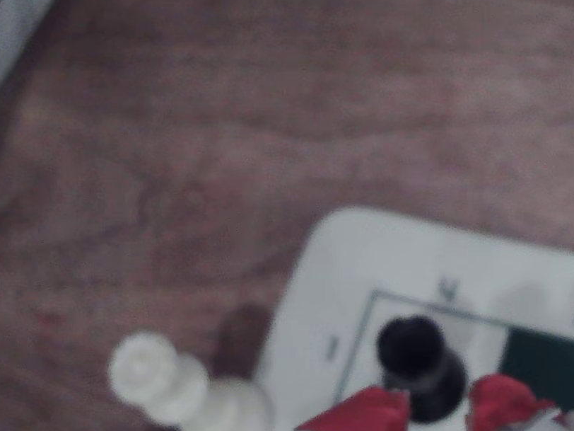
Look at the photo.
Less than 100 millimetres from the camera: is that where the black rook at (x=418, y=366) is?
no
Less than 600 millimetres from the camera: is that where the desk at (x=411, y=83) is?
yes
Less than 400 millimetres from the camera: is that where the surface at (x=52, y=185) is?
yes
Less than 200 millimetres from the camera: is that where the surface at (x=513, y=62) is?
no
